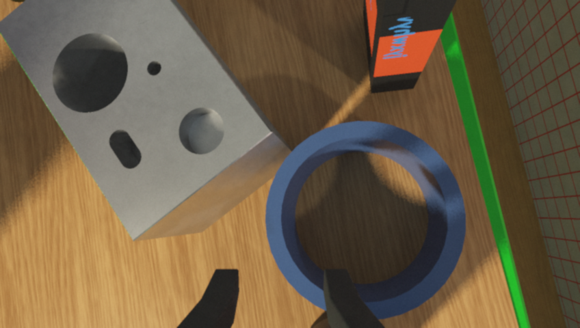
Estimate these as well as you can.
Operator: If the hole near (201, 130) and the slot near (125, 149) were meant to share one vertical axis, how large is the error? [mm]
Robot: 35
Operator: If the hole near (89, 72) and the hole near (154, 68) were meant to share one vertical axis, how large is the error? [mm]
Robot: 31
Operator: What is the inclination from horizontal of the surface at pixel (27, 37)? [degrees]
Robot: 0
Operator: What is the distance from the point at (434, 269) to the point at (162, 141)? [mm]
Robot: 132
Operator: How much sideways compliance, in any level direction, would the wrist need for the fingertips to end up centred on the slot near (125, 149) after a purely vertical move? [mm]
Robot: 88
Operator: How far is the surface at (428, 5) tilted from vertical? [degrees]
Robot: 0
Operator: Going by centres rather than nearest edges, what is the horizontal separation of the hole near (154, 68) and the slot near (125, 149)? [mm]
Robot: 38
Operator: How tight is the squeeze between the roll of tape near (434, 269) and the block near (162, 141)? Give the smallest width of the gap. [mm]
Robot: 5
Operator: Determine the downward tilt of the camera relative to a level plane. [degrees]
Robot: 79
